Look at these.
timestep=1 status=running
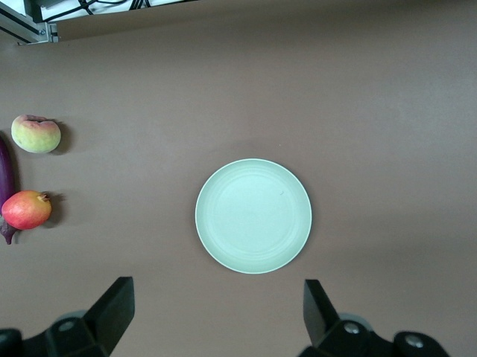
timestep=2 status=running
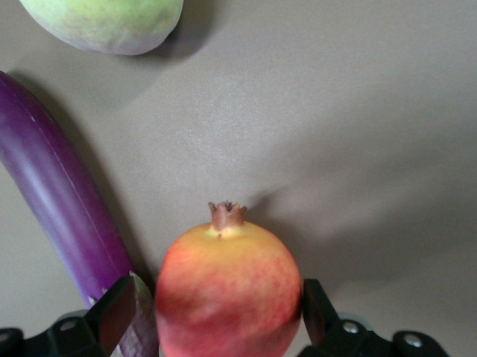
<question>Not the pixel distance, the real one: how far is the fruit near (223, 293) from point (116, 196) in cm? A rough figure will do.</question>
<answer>12 cm</answer>
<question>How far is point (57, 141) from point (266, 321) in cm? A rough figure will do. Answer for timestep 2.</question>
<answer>17 cm</answer>
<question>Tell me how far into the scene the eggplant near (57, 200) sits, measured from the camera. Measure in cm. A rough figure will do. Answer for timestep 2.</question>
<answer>18 cm</answer>
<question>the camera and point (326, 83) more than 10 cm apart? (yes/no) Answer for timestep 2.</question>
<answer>yes</answer>
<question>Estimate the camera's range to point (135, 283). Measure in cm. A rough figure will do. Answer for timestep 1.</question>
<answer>61 cm</answer>
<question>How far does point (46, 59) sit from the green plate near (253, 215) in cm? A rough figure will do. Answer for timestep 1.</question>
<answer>55 cm</answer>
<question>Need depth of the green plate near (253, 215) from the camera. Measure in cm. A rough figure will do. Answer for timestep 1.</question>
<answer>58 cm</answer>
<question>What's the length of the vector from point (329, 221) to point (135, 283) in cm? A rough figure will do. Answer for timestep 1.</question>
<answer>43 cm</answer>
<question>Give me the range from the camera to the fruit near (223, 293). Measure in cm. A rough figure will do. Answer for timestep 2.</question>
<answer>12 cm</answer>
